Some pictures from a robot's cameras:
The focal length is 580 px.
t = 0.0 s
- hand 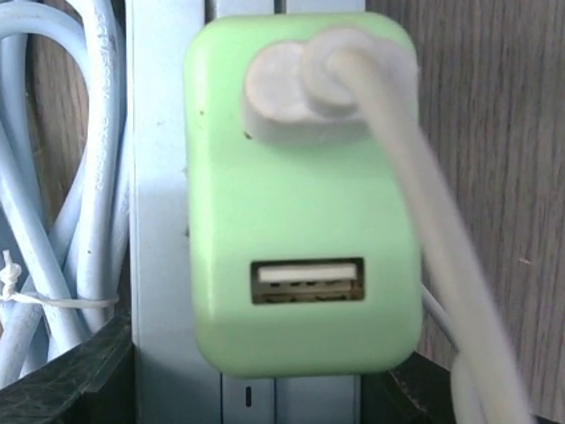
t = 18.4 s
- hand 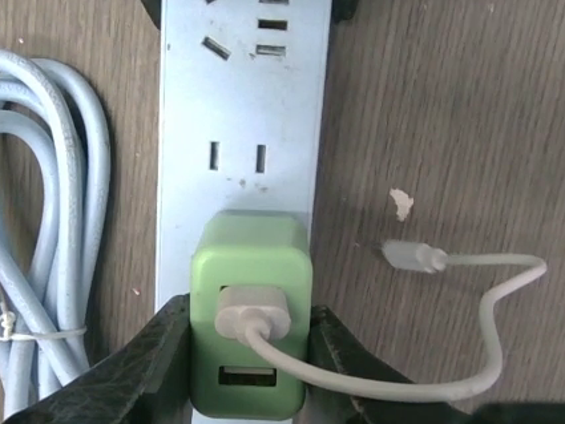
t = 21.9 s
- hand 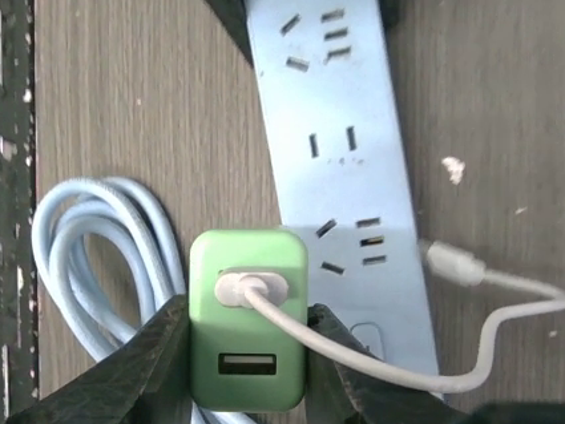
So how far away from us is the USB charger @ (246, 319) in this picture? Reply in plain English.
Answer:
That's 120 millimeters.
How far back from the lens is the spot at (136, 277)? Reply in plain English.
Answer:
Roughly 245 millimeters.
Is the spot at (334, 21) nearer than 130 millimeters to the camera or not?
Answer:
No
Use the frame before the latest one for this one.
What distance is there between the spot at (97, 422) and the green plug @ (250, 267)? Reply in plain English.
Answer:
They're about 52 millimeters apart.
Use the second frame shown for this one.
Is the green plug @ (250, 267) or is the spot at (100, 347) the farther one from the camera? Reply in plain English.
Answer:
I'd go with the spot at (100, 347).
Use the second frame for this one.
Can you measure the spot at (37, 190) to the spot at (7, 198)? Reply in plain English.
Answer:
Estimated: 12 millimeters.
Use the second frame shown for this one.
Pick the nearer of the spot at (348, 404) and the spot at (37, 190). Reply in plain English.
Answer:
The spot at (348, 404) is the nearer one.
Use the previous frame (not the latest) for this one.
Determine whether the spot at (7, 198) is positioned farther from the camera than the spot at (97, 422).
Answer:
Yes
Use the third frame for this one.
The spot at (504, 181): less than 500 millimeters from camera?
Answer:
Yes
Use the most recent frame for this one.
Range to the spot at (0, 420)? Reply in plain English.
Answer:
Estimated at 282 millimeters.
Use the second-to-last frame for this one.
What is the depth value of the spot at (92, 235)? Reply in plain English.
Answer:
Estimated at 192 millimeters.
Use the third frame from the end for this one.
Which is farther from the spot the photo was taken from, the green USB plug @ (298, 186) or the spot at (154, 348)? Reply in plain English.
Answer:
The spot at (154, 348) sits farther back.
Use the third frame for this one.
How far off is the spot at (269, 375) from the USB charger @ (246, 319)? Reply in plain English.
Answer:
The distance is about 13 millimeters.
